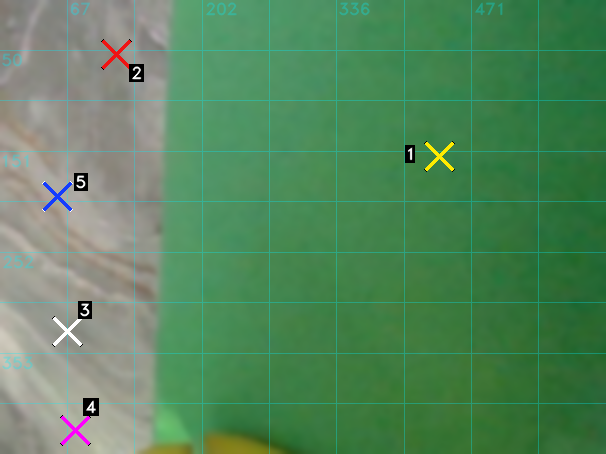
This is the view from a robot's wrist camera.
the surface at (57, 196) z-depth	0.115m
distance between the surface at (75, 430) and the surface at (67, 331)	0.018m
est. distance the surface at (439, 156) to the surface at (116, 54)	0.052m
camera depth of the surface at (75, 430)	0.126m
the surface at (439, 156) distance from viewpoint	0.066m
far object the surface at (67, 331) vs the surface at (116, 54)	the surface at (67, 331)
